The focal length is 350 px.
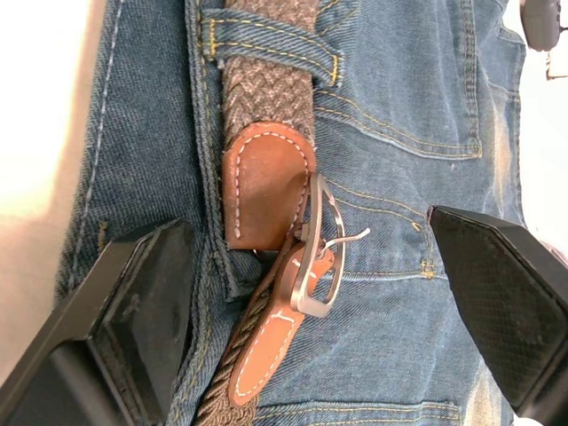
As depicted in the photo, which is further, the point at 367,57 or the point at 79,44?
the point at 367,57

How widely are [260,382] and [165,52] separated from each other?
98 mm

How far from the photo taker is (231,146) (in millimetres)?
100

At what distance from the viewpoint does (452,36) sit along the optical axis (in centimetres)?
26.1

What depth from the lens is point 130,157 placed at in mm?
91

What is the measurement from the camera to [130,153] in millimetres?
91

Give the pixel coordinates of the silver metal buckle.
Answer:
[315,257]

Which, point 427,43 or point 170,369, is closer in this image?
point 170,369

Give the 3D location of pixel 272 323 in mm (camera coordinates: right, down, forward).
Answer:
(-3, 32, 97)

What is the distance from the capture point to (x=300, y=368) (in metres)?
0.134

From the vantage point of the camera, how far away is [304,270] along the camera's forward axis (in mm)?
92

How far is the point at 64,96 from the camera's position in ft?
0.274

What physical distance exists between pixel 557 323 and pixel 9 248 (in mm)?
107

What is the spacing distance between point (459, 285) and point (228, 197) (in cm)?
6.6

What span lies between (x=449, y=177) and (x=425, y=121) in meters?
0.047

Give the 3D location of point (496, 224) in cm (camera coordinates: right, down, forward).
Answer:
(4.7, 0.3, 7.5)

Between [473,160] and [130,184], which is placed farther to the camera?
[473,160]

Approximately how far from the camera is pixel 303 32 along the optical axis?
0.115m
